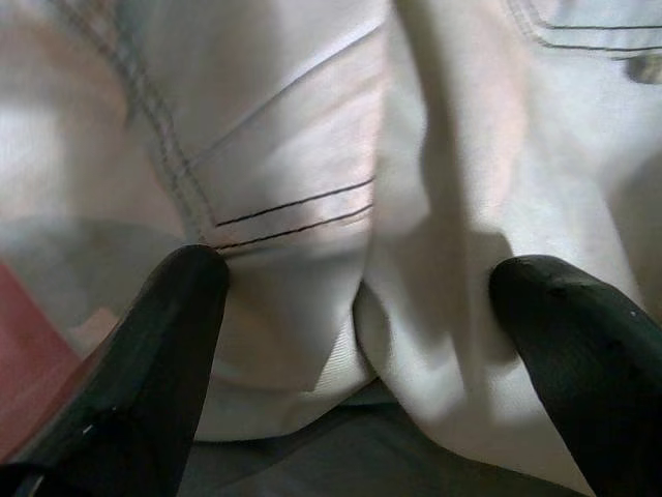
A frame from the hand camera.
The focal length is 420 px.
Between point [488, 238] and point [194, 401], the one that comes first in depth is point [194, 401].
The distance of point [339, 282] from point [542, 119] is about 7.2 cm.
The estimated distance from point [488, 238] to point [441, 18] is 5.3 cm.
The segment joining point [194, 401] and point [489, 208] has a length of 7.4 cm.
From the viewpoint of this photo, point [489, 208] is 9.6 cm away.
